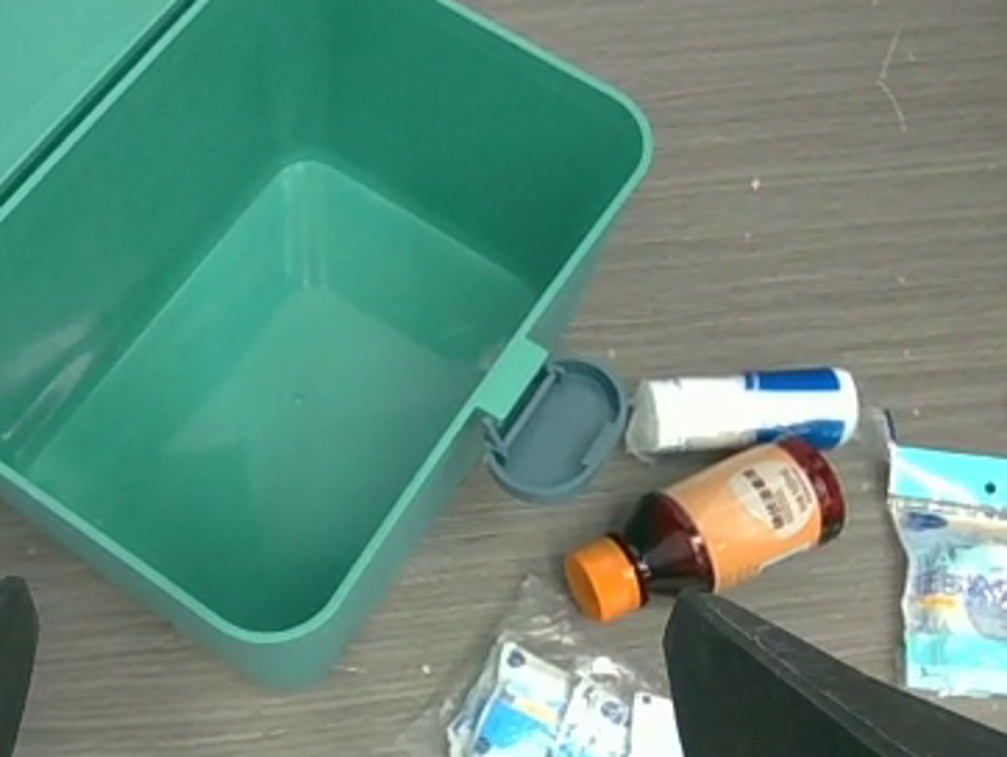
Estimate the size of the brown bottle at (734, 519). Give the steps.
Actual span ≈ 10.6 cm
Opposite edges: (573, 594), (832, 474)
Span in pixels = sqrt((832 - 573)^2 + (594 - 474)^2) = 285 px
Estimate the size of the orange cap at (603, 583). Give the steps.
Actual span ≈ 2.7 cm
Opposite edges: (591, 545), (615, 616)
Span in pixels = sqrt((615 - 591)^2 + (616 - 545)^2) = 75 px
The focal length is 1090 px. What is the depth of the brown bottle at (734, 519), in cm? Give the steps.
Depth = focal length * actual span / span in pixels = 1090 * 10.6 / 285 = 40.5 cm
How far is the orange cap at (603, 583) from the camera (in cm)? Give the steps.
Depth = focal length * actual span / span in pixels = 1090 * 2.7 / 75 = 39.2 cm
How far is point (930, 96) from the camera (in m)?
0.510
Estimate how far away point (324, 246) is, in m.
0.471
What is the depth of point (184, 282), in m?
0.463
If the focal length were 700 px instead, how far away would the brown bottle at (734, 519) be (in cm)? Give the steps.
Depth = focal length * actual span / span in pixels = 700 * 10.6 / 285 = 26.0 cm
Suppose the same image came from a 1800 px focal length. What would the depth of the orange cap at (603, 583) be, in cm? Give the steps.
Depth = focal length * actual span / span in pixels = 1800 * 2.7 / 75 = 64.8 cm
